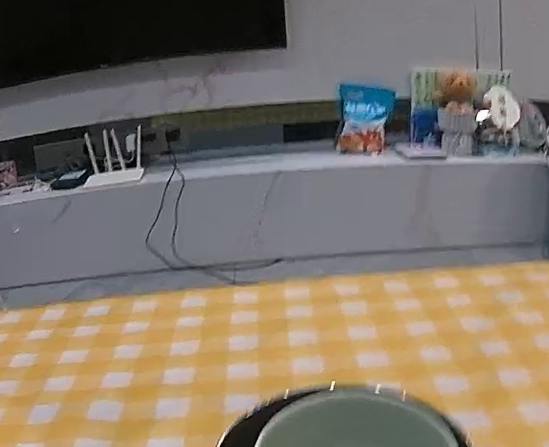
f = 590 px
### Between the spot at (x=457, y=358) and the spot at (x=386, y=201), how much farther out is the latter? Report lengths in centimetres. No need to be exact.
Around 132 cm deeper.

### Depth to the spot at (x=213, y=114), please. Report lengths in centimetres. No need to be exact.
About 199 cm.

### What's the distance from my viewpoint to the spot at (x=263, y=285)? Report lengths in centimetres. No need to be exact.
It's roughly 71 cm from the lens.

### Relative to the camera, is the spot at (x=451, y=382) nearer than the spot at (x=70, y=316)?
yes

### What's the depth of the spot at (x=501, y=286) in this frame? Report lengths in centimetres. No need to be exact.
About 67 cm from the camera.

